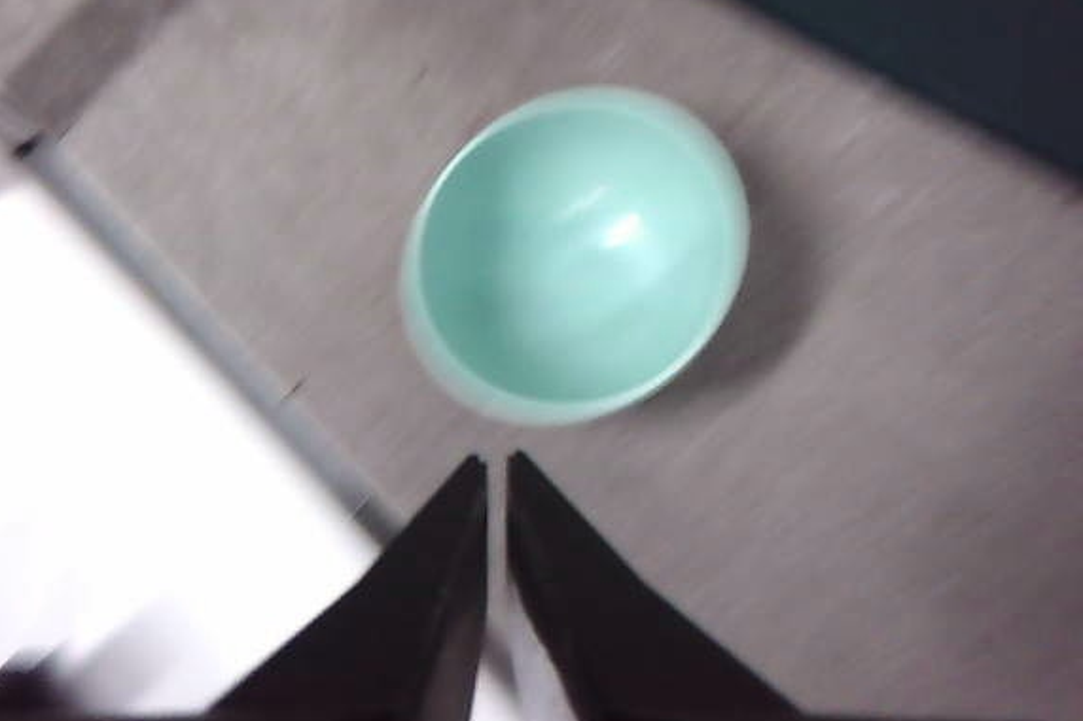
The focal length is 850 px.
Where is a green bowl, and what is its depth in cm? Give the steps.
Position in the image: (578, 252)
Edge pixels: (475, 137), (673, 379)
Apparent size = sqrt((673 - 475)^2 + (379 - 137)^2) = 313 px
Real size ≈ 11.8 cm
Distance from the camera = focal length * real size / apparent size = 850 * 11.8 / 313 = 32.0 cm
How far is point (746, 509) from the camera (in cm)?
30.4
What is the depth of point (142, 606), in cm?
36.0
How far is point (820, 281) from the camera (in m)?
0.32
